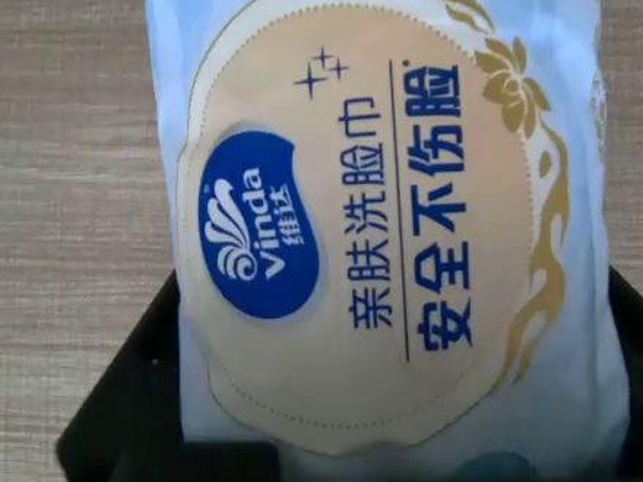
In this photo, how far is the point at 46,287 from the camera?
0.168 meters

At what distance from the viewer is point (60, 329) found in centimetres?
16.7

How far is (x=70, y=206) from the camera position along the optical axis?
6.61 inches

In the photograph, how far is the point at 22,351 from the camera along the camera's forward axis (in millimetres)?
168

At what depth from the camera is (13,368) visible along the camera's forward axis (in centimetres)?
16.8

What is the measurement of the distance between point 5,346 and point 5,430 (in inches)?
1.13

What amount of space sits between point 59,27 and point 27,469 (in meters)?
0.155

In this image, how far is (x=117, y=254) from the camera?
16.6 cm

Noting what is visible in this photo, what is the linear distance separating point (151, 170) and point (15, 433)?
0.102 m

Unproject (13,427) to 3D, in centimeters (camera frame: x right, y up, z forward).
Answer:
(-10.6, -6.4, 16.7)

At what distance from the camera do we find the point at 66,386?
6.55 inches

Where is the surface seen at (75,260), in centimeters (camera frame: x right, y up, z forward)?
(-8.5, -0.7, 16.7)

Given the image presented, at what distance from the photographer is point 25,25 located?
0.565 feet

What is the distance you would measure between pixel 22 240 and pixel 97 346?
4.6 centimetres

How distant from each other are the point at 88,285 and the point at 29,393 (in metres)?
0.042

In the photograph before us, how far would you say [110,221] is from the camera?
16.7cm

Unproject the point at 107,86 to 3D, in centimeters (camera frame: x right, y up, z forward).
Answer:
(-7.5, 5.4, 16.9)

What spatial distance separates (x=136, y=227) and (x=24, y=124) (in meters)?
0.055
